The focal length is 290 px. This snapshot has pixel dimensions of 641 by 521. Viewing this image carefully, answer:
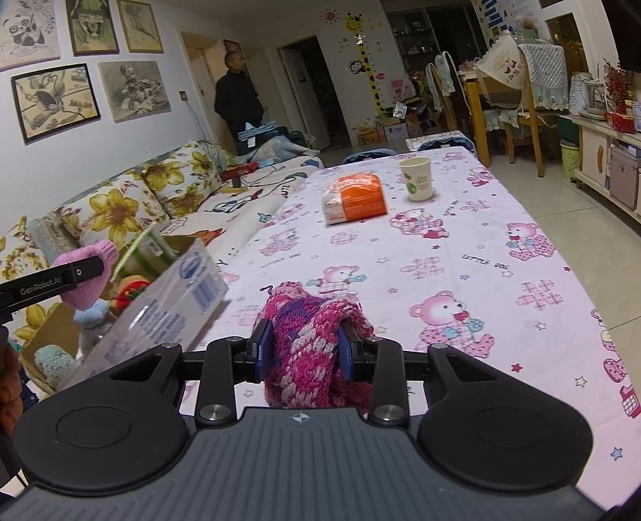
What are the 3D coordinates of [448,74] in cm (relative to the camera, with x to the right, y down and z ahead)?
(99.7, -122.9, 158.7)

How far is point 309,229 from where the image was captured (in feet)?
1.811

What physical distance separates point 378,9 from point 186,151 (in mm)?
3433

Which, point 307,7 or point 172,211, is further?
point 307,7

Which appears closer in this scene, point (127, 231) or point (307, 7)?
point (127, 231)

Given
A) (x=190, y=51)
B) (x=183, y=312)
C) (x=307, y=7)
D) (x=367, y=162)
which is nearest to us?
(x=183, y=312)

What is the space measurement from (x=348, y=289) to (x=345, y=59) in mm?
4040

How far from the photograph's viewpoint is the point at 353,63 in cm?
336.2

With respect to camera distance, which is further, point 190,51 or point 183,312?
point 190,51

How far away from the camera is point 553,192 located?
3.913ft

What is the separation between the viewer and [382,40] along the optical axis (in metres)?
3.112

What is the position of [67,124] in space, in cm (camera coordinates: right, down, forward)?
(-117.9, -64.9, 103.4)

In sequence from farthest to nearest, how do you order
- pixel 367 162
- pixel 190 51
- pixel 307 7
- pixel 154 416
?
pixel 307 7 > pixel 190 51 > pixel 367 162 > pixel 154 416

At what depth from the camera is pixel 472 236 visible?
357mm

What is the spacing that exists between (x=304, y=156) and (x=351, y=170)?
99.4 centimetres

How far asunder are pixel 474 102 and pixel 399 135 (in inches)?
81.95

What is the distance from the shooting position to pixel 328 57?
11.125 feet

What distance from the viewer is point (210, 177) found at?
164.0 centimetres

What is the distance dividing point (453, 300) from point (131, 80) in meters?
2.048

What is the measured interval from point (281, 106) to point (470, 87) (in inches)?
109.33

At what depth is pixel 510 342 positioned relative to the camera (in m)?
0.196

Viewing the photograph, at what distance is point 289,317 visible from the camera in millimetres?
123

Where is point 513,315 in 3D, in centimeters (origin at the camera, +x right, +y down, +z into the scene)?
(19.2, 5.6, 21.9)
